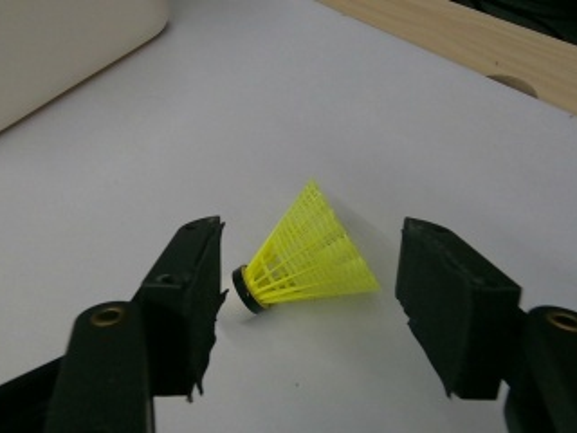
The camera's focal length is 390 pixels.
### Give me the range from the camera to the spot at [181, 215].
About 25.4 cm.

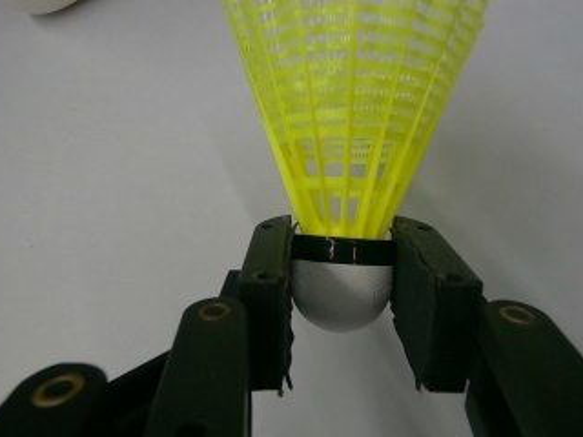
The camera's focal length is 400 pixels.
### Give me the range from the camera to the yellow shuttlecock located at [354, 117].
About 7.3 cm.

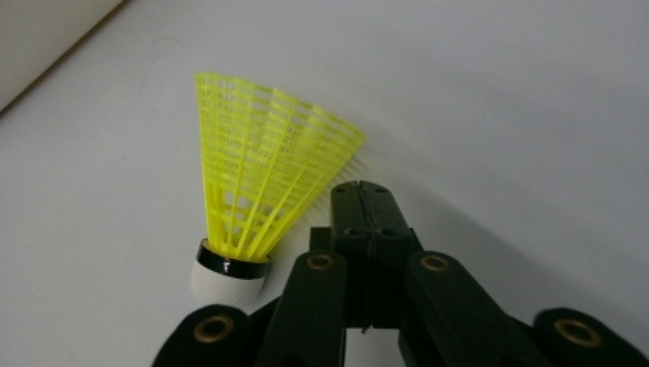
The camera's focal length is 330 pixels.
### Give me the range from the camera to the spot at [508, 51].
About 14.0 cm.

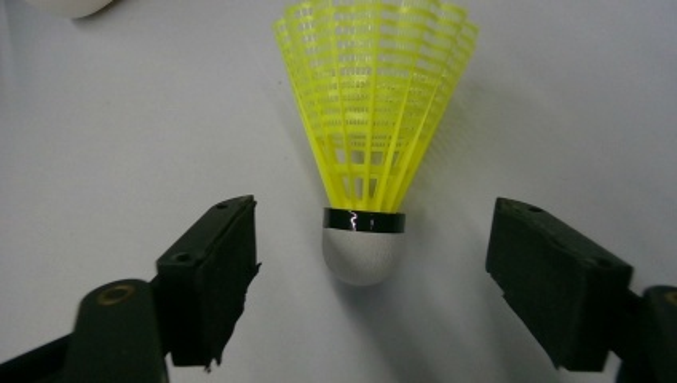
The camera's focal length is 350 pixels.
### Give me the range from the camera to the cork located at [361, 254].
About 10.5 cm.

